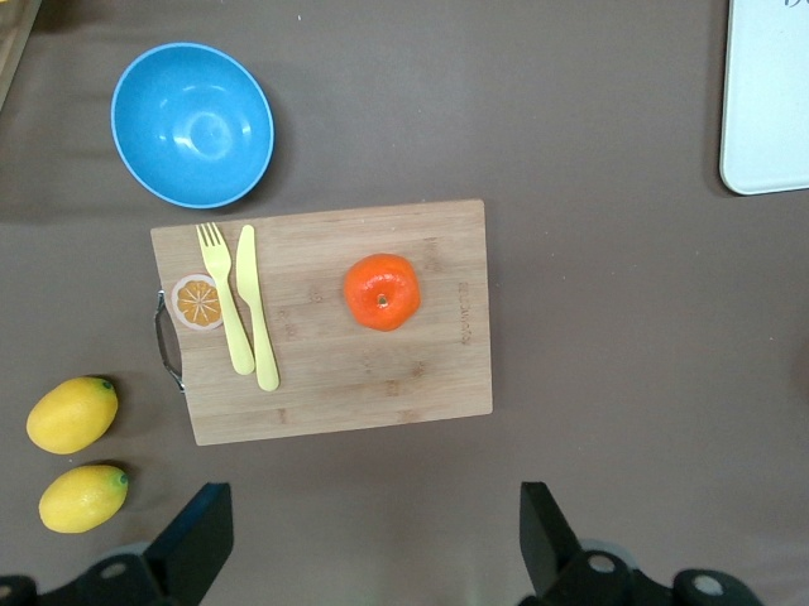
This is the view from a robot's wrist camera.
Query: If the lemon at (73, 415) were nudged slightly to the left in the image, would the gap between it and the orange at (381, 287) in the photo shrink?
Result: No.
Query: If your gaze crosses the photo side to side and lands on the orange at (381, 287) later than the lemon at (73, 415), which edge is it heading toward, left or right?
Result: Right.
